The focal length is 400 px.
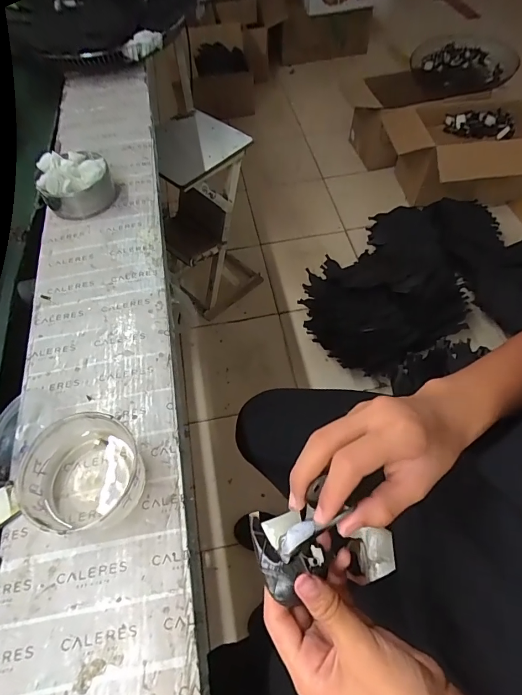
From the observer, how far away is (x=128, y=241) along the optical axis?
65.9 cm

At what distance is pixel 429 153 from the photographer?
1657 millimetres

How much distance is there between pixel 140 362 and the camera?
1.754ft

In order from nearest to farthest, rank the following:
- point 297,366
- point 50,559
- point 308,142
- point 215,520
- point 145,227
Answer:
point 50,559, point 145,227, point 215,520, point 297,366, point 308,142

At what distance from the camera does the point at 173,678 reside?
0.357 meters

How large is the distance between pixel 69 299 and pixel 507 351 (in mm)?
573

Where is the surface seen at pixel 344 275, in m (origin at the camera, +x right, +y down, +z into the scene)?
(0.330, -0.282, 1.564)

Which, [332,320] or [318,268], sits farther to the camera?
[318,268]

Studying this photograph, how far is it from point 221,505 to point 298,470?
106.9 centimetres

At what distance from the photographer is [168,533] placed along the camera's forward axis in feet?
1.378

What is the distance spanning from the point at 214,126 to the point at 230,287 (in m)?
0.582

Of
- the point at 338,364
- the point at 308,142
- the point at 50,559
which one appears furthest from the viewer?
the point at 308,142

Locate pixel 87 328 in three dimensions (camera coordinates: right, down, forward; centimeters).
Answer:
(-24.9, -2.7, 56.9)

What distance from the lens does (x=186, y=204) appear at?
138.5 centimetres

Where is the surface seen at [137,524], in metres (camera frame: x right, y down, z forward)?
(-0.132, 0.189, 0.424)

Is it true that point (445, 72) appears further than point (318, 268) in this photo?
Yes

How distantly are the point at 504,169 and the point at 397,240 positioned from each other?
0.543 meters

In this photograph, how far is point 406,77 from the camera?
2.129 metres

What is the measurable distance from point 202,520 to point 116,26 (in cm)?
133.3

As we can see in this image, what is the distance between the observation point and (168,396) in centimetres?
50.6

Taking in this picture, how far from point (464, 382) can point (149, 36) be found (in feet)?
3.493

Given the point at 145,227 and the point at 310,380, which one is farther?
the point at 310,380

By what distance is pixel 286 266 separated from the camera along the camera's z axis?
1.731 m
